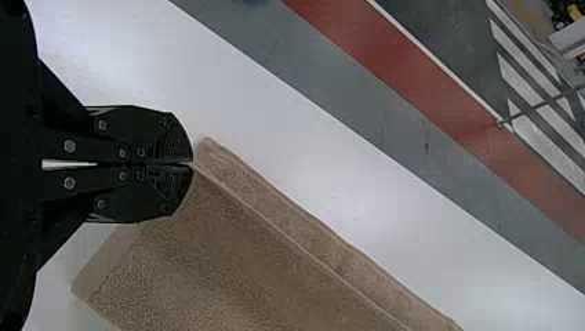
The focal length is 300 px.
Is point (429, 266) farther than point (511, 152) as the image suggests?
No

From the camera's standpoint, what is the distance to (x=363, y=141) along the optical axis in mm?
443

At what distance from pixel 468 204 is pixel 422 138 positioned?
566 millimetres

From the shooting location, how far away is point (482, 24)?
4.29 meters

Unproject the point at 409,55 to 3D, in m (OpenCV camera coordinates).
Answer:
(0.997, -0.929, 2.545)

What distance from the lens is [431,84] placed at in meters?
2.55

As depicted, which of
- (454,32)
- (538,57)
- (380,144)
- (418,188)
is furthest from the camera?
(538,57)

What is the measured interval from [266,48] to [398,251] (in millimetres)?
1448

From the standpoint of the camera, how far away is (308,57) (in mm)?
1773

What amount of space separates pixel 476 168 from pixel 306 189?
248.2 cm

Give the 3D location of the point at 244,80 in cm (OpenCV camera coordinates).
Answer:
(-5.9, -10.4, 37.1)

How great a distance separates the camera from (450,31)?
11.168 ft

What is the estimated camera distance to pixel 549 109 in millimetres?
4370

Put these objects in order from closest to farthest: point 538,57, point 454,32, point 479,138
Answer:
point 479,138 → point 454,32 → point 538,57

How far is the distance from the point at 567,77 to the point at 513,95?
330.0 centimetres

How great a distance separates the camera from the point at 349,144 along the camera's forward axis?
16.85 inches

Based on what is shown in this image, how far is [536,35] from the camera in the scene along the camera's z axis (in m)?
5.73

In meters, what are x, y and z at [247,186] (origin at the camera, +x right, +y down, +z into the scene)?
(-0.048, 0.024, 0.320)

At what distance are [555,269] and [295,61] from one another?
8.788 feet

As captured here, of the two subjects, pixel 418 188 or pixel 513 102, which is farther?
pixel 513 102

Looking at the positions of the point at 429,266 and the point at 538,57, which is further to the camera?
the point at 538,57

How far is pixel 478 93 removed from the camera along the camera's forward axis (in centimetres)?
308.1

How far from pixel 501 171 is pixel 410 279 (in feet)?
9.16
